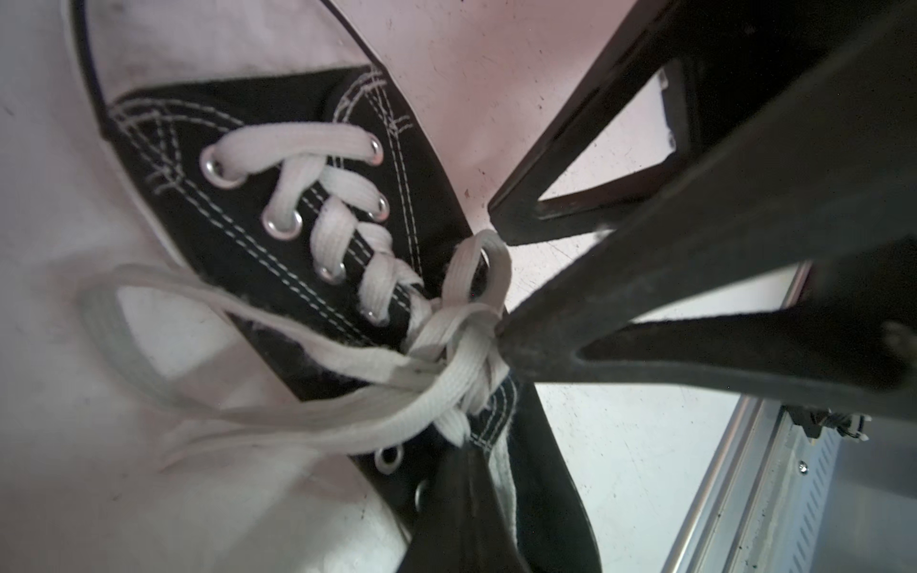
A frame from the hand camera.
<question>Please estimate how far the sneaker lies ahead of the gripper tips along its pointing axis.</question>
<answer>2.3 cm</answer>
<question>how much sideways and how much vertical for the gripper to target the sneaker</question>
<answer>Left: 4.5 cm / up: 7.2 cm</answer>
